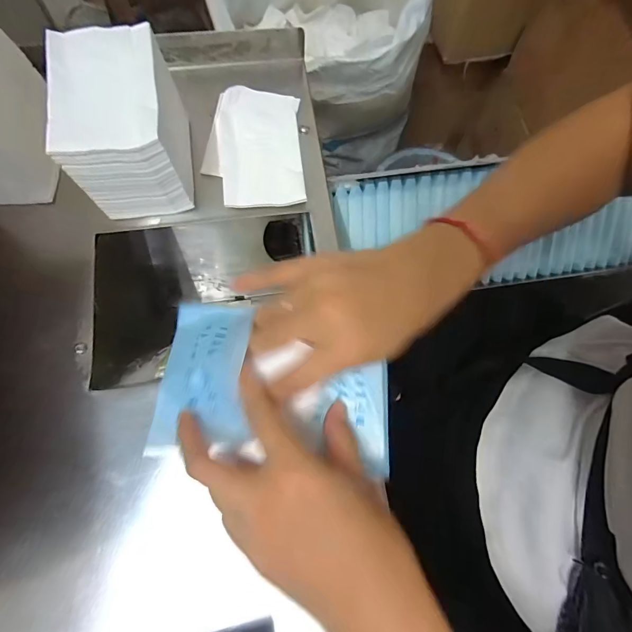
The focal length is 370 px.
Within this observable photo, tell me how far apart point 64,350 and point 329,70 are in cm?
53.7

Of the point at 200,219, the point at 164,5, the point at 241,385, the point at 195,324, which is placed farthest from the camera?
the point at 164,5

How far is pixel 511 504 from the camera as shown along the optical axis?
12.53 inches

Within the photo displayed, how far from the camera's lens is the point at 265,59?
361 mm

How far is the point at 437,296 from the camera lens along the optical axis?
229mm

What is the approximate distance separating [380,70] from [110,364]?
1.816ft

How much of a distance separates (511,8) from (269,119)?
765 mm

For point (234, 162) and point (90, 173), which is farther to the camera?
point (234, 162)

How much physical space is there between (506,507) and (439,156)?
0.815 meters

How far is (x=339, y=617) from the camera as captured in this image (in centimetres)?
16.9

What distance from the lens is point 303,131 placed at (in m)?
0.338

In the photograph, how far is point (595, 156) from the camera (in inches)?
10.15

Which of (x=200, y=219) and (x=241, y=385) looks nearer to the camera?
(x=241, y=385)

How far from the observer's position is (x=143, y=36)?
9.84 inches

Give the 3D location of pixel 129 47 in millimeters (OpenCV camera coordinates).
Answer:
(-125, -180, 250)

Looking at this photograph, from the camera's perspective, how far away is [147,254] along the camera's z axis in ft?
1.408

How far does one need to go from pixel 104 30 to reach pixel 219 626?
0.393 meters

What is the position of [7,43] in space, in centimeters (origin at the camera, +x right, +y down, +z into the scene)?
(-22.6, -20.0, 27.2)

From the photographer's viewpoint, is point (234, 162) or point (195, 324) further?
point (234, 162)

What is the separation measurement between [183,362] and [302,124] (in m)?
0.237

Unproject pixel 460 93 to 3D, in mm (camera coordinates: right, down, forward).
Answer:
(383, -590, 989)

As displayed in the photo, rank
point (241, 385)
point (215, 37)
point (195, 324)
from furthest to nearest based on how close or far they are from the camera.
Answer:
point (215, 37), point (195, 324), point (241, 385)

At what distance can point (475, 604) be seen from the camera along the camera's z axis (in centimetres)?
38.1
